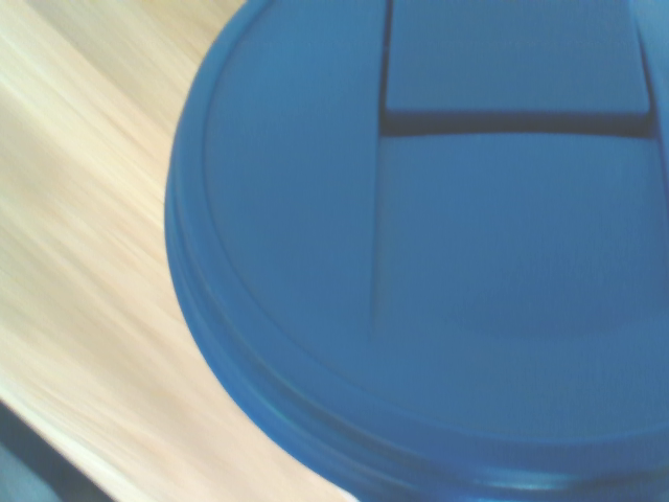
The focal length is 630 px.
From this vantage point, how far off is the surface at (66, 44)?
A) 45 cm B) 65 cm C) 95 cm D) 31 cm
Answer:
A
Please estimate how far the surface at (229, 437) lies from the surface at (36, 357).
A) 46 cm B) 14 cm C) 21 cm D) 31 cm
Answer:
B
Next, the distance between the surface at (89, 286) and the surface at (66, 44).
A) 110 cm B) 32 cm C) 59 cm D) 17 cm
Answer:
D
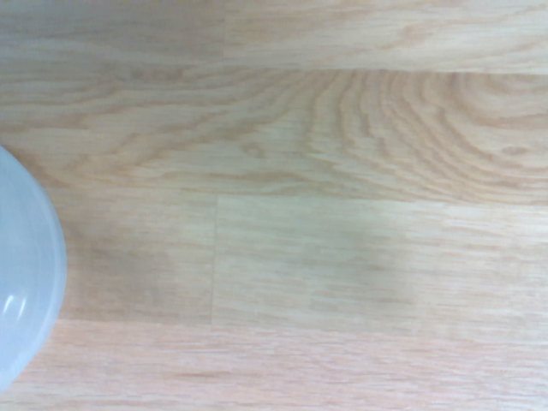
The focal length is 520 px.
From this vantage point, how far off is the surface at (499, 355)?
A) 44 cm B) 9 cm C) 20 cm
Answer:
C
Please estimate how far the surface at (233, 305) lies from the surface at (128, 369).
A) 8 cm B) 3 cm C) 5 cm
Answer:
C
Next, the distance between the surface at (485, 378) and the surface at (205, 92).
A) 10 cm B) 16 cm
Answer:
B
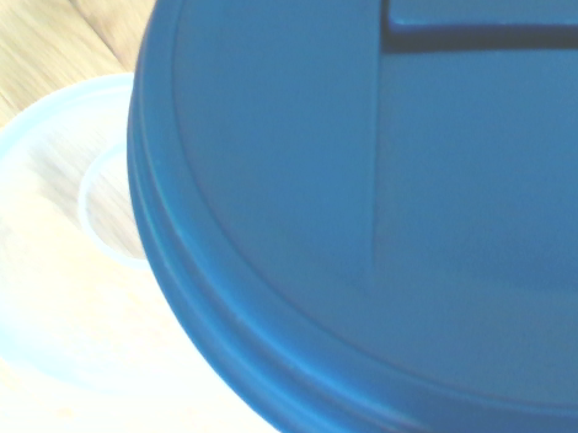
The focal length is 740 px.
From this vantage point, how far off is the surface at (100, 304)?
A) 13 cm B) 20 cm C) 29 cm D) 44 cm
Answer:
D
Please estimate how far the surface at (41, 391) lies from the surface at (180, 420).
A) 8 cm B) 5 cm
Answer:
A
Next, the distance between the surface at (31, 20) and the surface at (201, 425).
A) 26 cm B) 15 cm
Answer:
A
